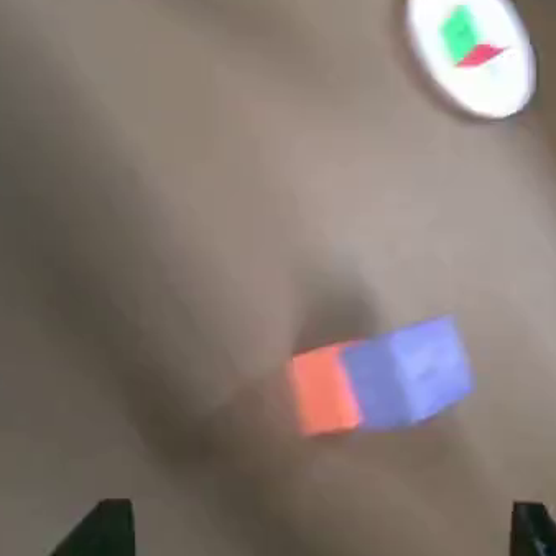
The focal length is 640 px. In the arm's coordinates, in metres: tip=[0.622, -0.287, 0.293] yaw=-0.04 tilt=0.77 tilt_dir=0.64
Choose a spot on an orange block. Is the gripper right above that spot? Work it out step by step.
Orange block: at (328, 408)
Spot straight below the gripper: (60, 513)
Offset right in the image ≈ 0.169 m
Offset up in the image ≈ 0.077 m
Image right, in the arm's axes = (cos(yaw), sin(yaw)) = (cos(-0.04), sin(-0.04)) = (0.999, -0.040)
Image up, in the arm's axes = (-sin(yaw), cos(yaw)) = (0.040, 0.999)
Move = offset right * image right + offset up * image up = 0.169 * (0.999, -0.040) + 0.077 * (0.040, 0.999) = (0.172, 0.070) m
Goal = tip + move = (0.622, -0.287) + (0.172, 0.070) = (0.794, -0.217) m
Length of the move = sqrt(0.172^2 + 0.070^2) = 0.186 m
Lined up (within 0.02 m)? 0.186 >= 0.02, so no
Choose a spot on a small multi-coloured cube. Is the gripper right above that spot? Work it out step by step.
Small multi-coloured cube: at (389, 380)
Spot straight below the gripper: (60, 513)
Offset right in the image ≈ 0.171 m
Offset up in the image ≈ 0.086 m
Image right, in the arm's axes = (cos(yaw), sin(yaw)) = (cos(-0.04), sin(-0.04)) = (0.999, -0.040)
Image up, in the arm's axes = (-sin(yaw), cos(yaw)) = (0.040, 0.999)
Move = offset right * image right + offset up * image up = 0.171 * (0.999, -0.040) + 0.086 * (0.040, 0.999) = (0.174, 0.079) m
Goal = tip + move = (0.622, -0.287) + (0.174, 0.079) = (0.796, -0.208) m
Length of the move = sqrt(0.174^2 + 0.079^2) = 0.191 m
Lined up (within 0.02 m)? 0.191 >= 0.02, so no
